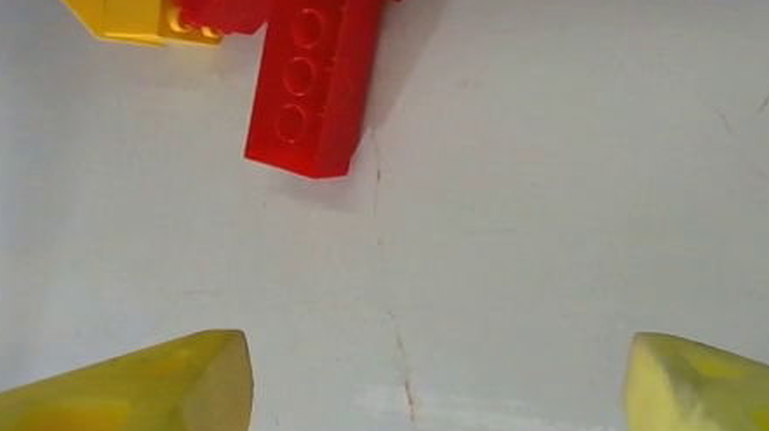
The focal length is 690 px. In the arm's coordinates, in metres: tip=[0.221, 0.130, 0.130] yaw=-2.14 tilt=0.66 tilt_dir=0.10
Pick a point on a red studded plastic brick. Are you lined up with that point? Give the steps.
Red studded plastic brick: at (322, 32)
Going straight down, the gripper lands at: (614, 247)
Error right in the picture: about -0.088 m
Error up in the picture: about 0.066 m
Picture right, in the arm's axes = (cos(yaw), sin(yaw)) = (cos(-2.14), sin(-2.14)) = (-0.539, -0.842)
Picture up, in the arm's axes = (-sin(yaw), cos(yaw)) = (0.842, -0.539)
Move = error right * picture right + error up * picture up = -0.088 * (-0.539, -0.842) + 0.066 * (0.842, -0.539) = (0.103, 0.039) m
Goal = tip + move = (0.221, 0.130) + (0.103, 0.039) = (0.324, 0.169) m
Distance to move = sqrt(0.103^2 + 0.039^2) = 0.110 m
Lined up (within 0.02 m)? 0.110 >= 0.02, so no
